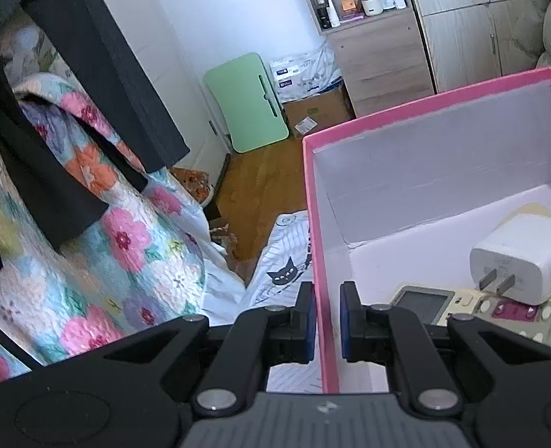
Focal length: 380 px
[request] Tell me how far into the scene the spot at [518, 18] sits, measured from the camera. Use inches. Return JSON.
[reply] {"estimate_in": 36.6}
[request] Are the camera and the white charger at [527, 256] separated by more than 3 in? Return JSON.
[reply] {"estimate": true}
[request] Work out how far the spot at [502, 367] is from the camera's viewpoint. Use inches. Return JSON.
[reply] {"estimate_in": 2.4}
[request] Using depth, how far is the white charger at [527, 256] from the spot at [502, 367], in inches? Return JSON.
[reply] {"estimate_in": 5.0}
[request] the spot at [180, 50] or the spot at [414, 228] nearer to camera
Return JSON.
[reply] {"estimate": "spot at [414, 228]"}
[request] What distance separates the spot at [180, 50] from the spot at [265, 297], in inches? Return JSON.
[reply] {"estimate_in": 84.2}
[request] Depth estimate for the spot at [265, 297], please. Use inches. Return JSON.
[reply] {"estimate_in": 12.2}
